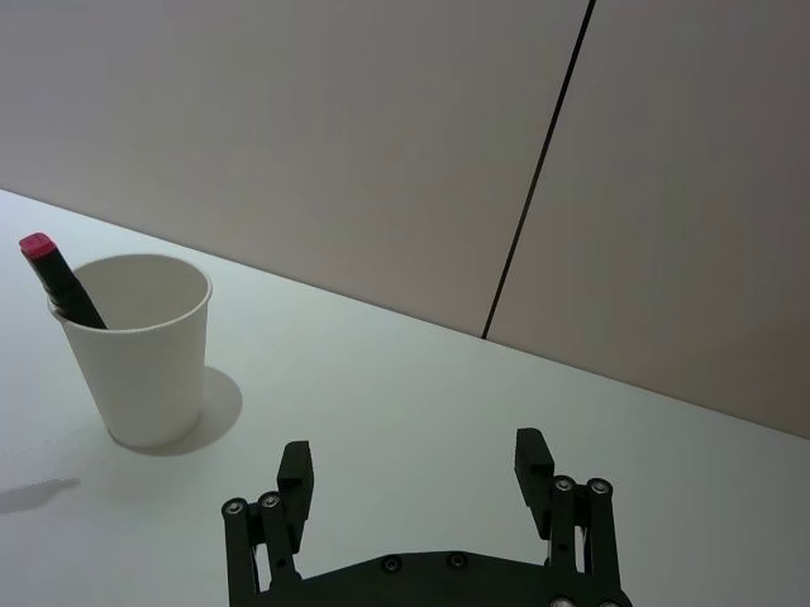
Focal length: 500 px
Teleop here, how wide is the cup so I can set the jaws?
7.8 cm

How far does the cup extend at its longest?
13.1 cm

